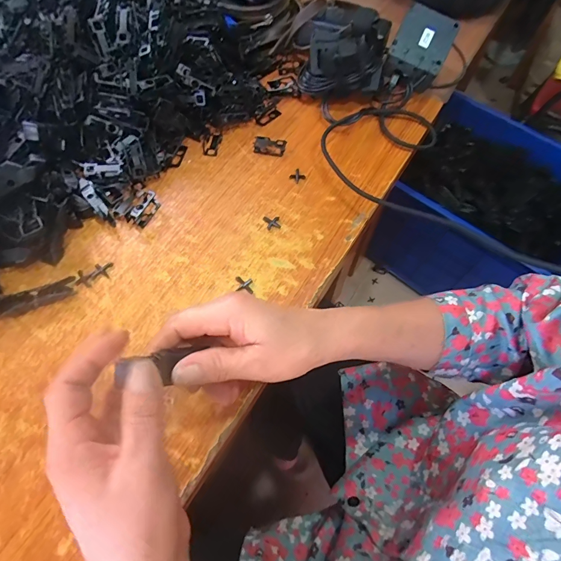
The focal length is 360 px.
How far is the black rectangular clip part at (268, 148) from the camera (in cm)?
44.5
